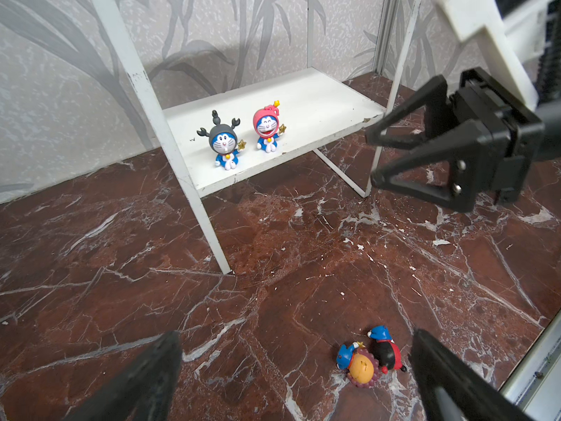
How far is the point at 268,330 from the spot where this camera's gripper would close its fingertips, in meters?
0.245

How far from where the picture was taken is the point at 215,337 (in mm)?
319

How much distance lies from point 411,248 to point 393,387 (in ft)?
0.622

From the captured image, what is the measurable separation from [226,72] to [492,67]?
61.0 cm

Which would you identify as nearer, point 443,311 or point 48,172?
point 443,311

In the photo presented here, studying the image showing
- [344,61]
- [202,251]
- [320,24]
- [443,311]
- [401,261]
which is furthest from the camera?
[344,61]

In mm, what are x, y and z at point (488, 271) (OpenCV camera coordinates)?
(316, 86, 336)

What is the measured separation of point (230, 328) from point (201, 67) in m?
0.563

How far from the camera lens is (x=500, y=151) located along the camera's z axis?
0.141 meters

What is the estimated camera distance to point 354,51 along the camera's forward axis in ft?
2.588

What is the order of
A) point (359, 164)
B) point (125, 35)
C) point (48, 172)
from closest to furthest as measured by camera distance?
point (125, 35), point (359, 164), point (48, 172)

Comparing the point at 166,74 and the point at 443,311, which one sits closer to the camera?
the point at 443,311

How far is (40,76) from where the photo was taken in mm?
471

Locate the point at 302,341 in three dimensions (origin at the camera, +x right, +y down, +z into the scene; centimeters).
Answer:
(2.9, 15.9, 30.4)

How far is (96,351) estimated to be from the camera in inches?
12.71

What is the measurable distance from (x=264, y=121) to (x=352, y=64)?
0.729 meters

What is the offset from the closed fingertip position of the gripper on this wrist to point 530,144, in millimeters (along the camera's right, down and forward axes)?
(150, -89, 42)

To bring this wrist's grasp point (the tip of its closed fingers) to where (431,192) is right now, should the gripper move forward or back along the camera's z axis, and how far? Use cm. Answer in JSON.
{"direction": "forward", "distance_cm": 9.0}

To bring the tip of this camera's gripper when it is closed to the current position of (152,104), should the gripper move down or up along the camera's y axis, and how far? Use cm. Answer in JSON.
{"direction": "up", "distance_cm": 12.6}

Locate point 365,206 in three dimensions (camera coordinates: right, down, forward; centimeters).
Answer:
(16.2, -0.6, 43.5)

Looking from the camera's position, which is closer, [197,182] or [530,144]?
[530,144]

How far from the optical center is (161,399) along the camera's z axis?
0.282ft

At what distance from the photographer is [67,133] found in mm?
541

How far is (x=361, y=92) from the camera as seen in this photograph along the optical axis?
73.2 centimetres

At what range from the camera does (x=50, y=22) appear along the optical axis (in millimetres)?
440

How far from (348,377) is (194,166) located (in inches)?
11.47

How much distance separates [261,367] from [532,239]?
0.464 metres
